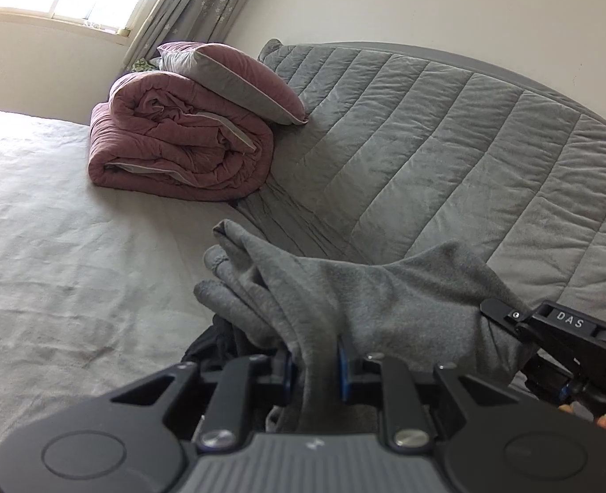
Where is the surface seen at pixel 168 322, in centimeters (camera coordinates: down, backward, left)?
(10.4, -43.2, 19.1)

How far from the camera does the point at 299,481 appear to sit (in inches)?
1.85

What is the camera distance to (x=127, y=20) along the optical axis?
1740mm

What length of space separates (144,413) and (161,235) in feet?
2.066

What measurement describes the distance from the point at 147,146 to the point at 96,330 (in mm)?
563

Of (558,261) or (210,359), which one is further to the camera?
(558,261)

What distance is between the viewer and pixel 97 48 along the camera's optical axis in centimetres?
165.7

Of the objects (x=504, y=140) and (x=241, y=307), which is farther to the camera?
(x=504, y=140)

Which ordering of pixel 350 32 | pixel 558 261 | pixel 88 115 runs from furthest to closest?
pixel 88 115 → pixel 350 32 → pixel 558 261

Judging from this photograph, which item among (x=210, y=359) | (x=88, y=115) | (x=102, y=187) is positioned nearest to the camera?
(x=210, y=359)

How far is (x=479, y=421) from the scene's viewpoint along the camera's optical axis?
0.058 metres

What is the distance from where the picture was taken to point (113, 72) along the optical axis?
1.785 m

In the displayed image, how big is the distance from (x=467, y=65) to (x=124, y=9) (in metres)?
2.399

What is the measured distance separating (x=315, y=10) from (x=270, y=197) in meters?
1.068

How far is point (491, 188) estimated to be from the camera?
560 millimetres

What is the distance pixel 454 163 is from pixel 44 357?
30.10 inches

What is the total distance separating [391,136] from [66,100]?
221.3 centimetres

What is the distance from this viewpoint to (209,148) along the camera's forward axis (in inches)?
34.57

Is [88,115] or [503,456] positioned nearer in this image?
[503,456]

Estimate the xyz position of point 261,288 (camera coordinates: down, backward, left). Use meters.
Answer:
(0.019, -0.153, 0.019)

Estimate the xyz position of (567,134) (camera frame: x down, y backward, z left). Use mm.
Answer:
(-231, -472, -519)

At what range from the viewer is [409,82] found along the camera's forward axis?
77.3 cm

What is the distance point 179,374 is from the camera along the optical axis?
0.085 meters
